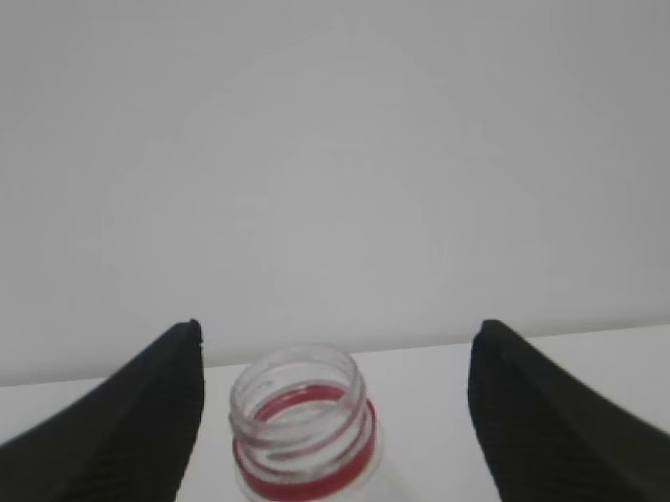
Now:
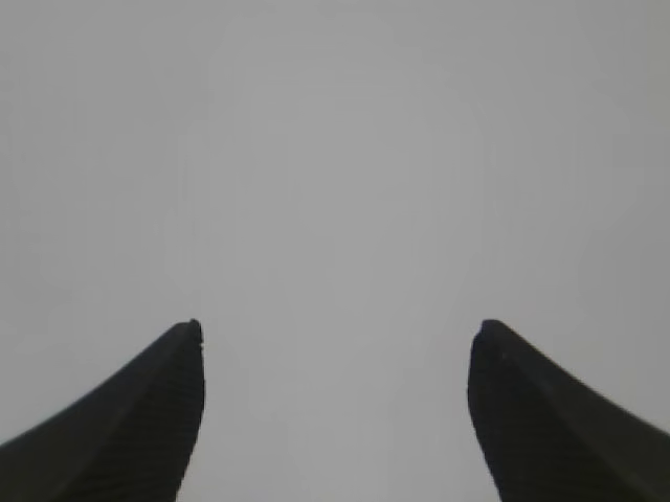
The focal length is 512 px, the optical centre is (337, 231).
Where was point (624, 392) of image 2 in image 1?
[623, 193]
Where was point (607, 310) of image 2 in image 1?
[612, 92]
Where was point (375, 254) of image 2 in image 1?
[351, 24]
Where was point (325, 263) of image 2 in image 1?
[293, 35]
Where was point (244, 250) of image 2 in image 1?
[200, 18]
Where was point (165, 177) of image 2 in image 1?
out of view
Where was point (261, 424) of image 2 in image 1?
[226, 232]
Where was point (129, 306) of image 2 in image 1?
[72, 89]
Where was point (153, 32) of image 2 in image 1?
out of view
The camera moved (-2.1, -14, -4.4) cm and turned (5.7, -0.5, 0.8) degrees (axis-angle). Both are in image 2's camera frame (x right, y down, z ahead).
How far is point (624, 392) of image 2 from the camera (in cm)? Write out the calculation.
In image 1: (623, 193)
Lens distortion: small
With the camera's turn undone = (623, 193) rotated by (-5.7, 0.5, -0.8) degrees = (628, 240)
Parallax in y = 240 - 392 = -152 px
Pixels from centre = 240 - 231 = 9 px
Depth = (focal length * move down - pixels from centre * move ahead) / parallax = (512 * (-14) - 9 * (-4.4)) / (-152) = (-7168 - (-39.6)) / (-152) = -7128.4 / (-152) = 46.9 cm
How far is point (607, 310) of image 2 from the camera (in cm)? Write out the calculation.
In image 1: (612, 92)
Lens distortion: small
With the camera's turn undone = (612, 92) rotated by (-5.7, 0.5, -0.8) degrees = (610, 141)
Parallax in y = 141 - 310 = -169 px
Pixels from centre = 141 - 231 = -90 px
Depth = (focal length * move down - pixels from centre * move ahead) / parallax = (512 * (-14) - (-90) * (-4.4)) / (-169) = (-7168 - 396) / (-169) = -7564 / (-169) = 44.8 cm
